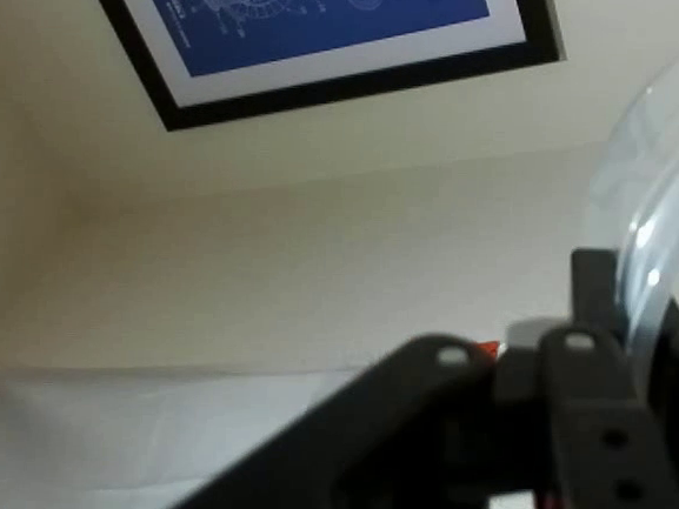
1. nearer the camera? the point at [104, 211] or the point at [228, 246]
The point at [228, 246], I think.
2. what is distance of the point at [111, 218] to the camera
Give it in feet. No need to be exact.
Around 6 ft.
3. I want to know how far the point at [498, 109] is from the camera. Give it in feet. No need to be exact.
5 ft from the camera.
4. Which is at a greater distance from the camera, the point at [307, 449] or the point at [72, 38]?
The point at [72, 38], it's more distant.
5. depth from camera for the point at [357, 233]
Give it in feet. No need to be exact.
Roughly 5 ft from the viewpoint.
